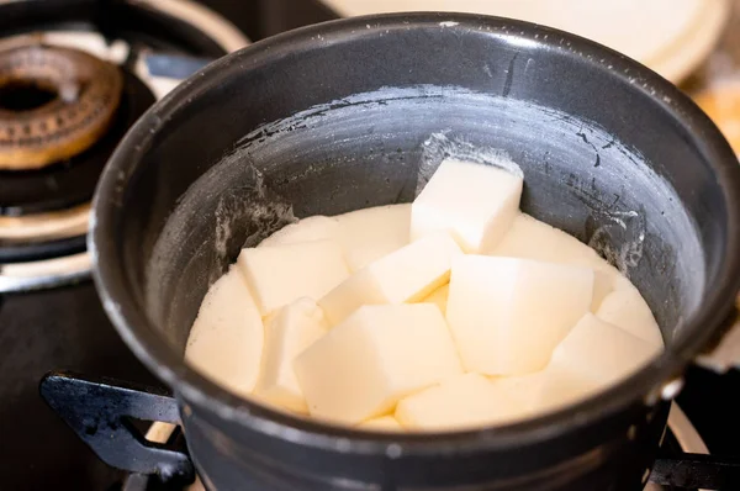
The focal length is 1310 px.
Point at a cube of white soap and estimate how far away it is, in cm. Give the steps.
Pixel: (376, 362)
Opposite edges: (304, 392), (448, 330)
Apparent size = sqrt((448 - 304)^2 + (392 - 330)^2) = 157 px
Physical size ≈ 4.0 cm
Distance = focal length * physical size / apparent size = 1310 * 4.0 / 157 = 33.4 cm
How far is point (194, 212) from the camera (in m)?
0.35
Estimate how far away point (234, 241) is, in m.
0.38
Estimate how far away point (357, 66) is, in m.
0.37
